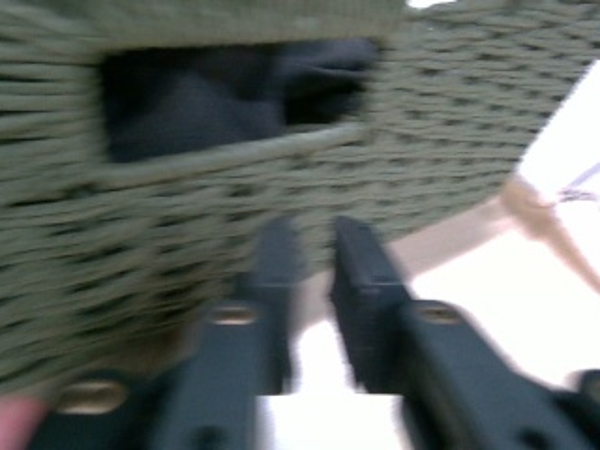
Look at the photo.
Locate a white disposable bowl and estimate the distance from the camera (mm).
I can't tell, because I don't see any white disposable bowl.
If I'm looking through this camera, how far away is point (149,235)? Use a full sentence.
Measured from the camera, point (149,235) is 120 mm away.
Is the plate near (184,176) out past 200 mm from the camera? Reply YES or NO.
No plate in view, so I can't say.
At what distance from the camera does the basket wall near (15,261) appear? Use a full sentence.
Measured from the camera, the basket wall near (15,261) is 99 mm away.
